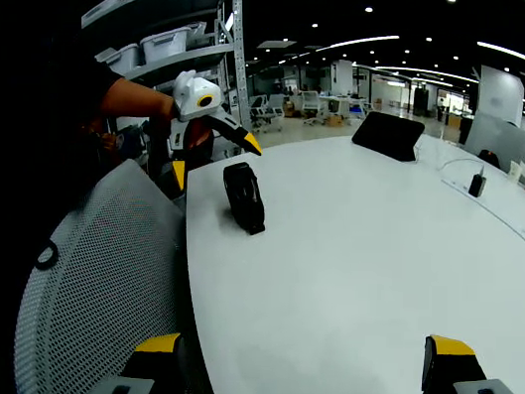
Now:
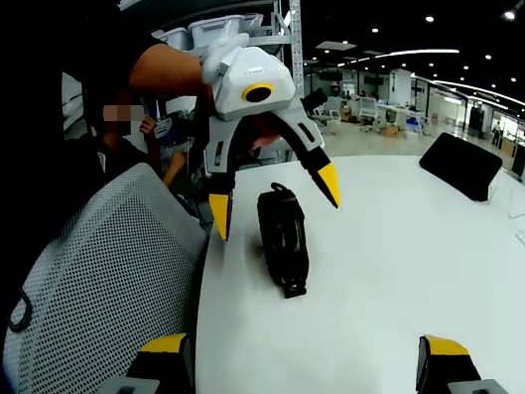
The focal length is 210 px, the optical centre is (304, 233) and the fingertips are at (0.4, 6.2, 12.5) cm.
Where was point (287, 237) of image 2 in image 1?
[247, 189]
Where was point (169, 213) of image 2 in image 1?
[153, 198]
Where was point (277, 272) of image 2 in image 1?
[242, 218]
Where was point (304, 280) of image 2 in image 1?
[262, 222]
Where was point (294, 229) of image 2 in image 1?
[251, 185]
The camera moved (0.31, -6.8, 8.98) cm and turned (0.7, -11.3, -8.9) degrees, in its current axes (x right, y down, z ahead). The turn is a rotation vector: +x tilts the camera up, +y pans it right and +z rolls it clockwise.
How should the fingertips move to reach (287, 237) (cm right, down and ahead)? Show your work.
Same point in image 1: (247, 189)
Lens distortion: small
Without the rotation = (247, 189) rotated by (-0.7, 11.3, 8.9) degrees = (297, 188)
Parallax in y = 188 - 237 = -49 px
Pixels from centre = 188 - 233 = -45 px
Depth = (focal length * move down - pixels from centre * move ahead) / parallax = (210 * (-6.8) - (-45) * 8.98) / (-49) = (-1428 - (-404.1)) / (-49) = -1023.9 / (-49) = 20.9 cm
Right of the camera = (x - centre x) * depth / focal length = (287 - 304) * 20.9 / 210 = -1.7 cm
Down from the camera = (y - centre y) * depth / focal length = (237 - 233) * 20.9 / 210 = 0.4 cm
From the fingertips = (right, down, depth) - fingertips = (-1.7, 0.4, 20.9) - (0.4, 6.2, 12.5) = (-2.1, -5.8, 8.4) cm
Would closing now pinch that exact spot? no
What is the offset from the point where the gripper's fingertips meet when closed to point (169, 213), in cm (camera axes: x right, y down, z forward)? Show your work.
Same point in image 1: (153, 198)
Lens distortion: too large to triangulate
Estimated depth ≈ 26.4 cm
Right of the camera ≈ -20.1 cm
Down from the camera ≈ -2.9 cm
From the fingertips = (right, down, depth) - fingertips = (-20.1, -2.9, 26.4) - (0.4, 6.2, 12.5) = (-20.5, -9.1, 13.9) cm
Would closing now pinch that exact spot? no
